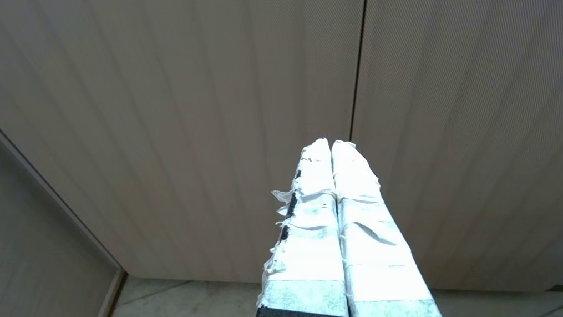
1. How far is the point at 458,67 from where the picture was taken? Tell me briefly.
It's 32.8 centimetres away.
2. How far is the point at 105,277 from where the picture was taken? Tell me briefly.
It's 74.6 centimetres away.
3. How far is the point at 115,308 from where the picture was taken? Tell me briefly.
It's 76.5 centimetres away.
4. How far is the point at 199,206 from where the picture was taken? Tell me briefly.
It's 53.6 centimetres away.
